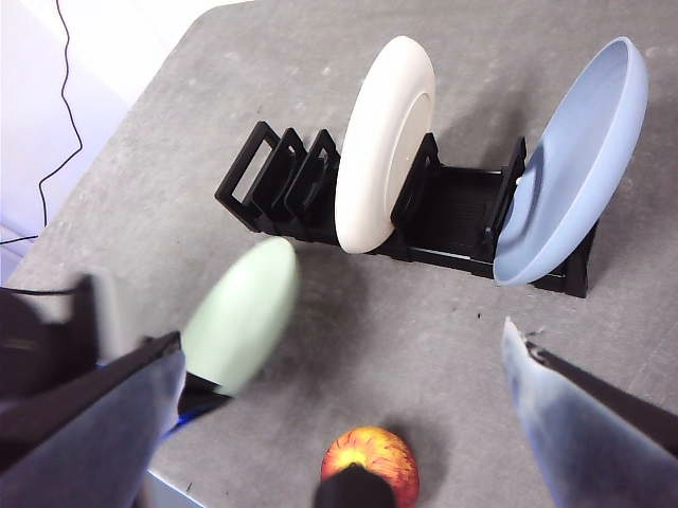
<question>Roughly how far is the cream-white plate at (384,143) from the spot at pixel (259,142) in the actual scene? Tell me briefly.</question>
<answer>Looks like 28.5 centimeters.</answer>
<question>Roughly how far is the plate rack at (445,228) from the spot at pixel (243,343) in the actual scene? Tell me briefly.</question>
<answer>Looks like 23.5 centimeters.</answer>
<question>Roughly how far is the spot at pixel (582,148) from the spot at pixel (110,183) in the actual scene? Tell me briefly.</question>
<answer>Looks like 73.9 centimeters.</answer>
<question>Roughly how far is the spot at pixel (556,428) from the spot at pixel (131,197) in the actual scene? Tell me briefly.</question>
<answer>Looks like 79.4 centimeters.</answer>
